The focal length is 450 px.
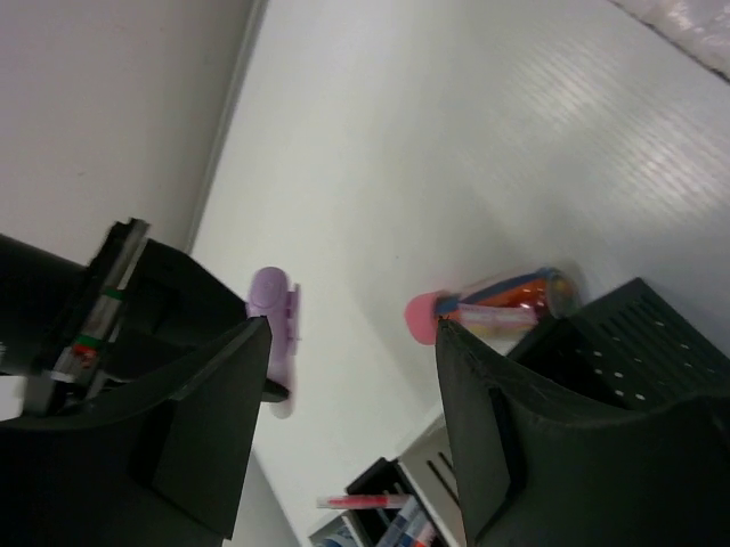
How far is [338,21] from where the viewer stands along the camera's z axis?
411 mm

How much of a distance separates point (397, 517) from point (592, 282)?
219 mm

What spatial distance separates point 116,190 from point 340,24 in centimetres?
47.2

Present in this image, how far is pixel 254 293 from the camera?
17.3 centimetres

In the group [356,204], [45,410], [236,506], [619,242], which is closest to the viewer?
[236,506]

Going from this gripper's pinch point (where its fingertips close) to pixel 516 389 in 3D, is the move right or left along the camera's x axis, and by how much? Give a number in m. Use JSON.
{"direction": "right", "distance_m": 0.035}

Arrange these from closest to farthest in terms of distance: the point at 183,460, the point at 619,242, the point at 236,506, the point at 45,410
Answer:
1. the point at 183,460
2. the point at 236,506
3. the point at 45,410
4. the point at 619,242

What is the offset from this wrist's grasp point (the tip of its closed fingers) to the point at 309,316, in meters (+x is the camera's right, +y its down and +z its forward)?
(-0.063, 0.031, 0.377)

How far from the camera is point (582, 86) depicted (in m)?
0.270

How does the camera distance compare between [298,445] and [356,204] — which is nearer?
[356,204]

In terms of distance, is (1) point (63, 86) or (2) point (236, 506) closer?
(2) point (236, 506)

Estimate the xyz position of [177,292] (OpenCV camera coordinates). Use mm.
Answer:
(-87, 8, 202)

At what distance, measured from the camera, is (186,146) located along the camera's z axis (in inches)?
27.52

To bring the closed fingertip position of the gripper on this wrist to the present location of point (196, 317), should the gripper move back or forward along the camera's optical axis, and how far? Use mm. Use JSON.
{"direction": "forward", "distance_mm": 54}

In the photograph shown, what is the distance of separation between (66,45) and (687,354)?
65.5 cm

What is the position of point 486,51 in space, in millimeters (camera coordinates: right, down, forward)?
(82, -156, 311)

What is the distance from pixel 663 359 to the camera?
0.209 metres

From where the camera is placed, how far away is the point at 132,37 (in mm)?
538

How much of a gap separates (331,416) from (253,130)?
0.360 meters

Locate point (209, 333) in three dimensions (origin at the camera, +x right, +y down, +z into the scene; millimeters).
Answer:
(-74, 27, 205)

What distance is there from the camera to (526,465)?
69 mm

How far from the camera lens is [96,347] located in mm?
175

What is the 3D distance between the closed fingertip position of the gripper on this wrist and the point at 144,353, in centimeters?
9.3

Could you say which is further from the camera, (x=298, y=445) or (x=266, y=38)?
(x=298, y=445)

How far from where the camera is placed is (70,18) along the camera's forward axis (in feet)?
1.608

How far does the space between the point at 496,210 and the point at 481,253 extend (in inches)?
1.39

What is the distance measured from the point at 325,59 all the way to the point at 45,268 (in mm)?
330
